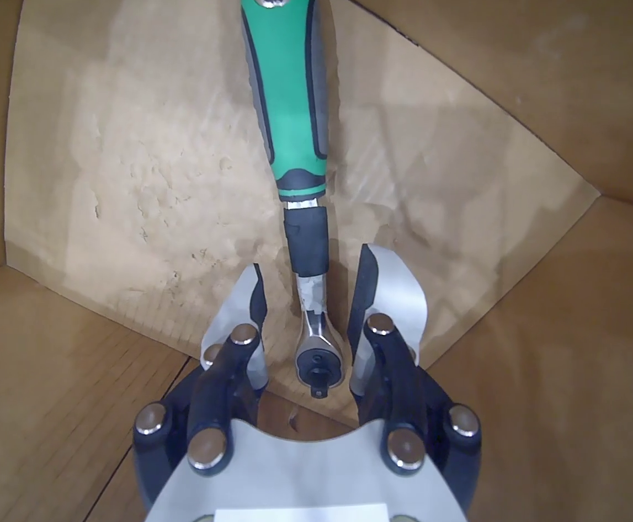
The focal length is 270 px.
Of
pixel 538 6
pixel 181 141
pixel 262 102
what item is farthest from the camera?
pixel 181 141

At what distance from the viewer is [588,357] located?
0.340 ft

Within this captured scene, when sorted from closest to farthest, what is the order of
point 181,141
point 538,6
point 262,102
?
point 538,6 < point 262,102 < point 181,141

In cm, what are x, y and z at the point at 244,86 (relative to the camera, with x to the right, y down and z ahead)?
(-3.3, -7.7, 11.7)

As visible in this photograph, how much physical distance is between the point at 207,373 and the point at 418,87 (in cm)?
13.7

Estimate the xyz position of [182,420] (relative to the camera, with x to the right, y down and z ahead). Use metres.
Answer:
(-0.036, 0.043, 0.071)

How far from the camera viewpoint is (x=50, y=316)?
0.16m

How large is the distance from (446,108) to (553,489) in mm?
156

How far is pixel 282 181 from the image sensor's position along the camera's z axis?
0.11 metres

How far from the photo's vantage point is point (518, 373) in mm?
125

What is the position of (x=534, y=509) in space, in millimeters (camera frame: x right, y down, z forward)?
(81, 92, 89)

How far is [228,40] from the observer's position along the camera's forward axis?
109 millimetres

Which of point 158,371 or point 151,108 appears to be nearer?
point 151,108

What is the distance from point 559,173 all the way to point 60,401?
276mm

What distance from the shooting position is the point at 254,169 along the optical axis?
133mm

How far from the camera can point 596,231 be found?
123mm

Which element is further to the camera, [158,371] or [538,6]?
[158,371]

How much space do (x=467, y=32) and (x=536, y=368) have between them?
0.474 ft

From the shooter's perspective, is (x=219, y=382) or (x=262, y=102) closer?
(x=219, y=382)

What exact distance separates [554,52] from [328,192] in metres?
0.10

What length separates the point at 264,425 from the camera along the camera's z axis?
0.18 m

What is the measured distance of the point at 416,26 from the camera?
9.9cm

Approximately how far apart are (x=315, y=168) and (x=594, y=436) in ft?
0.48
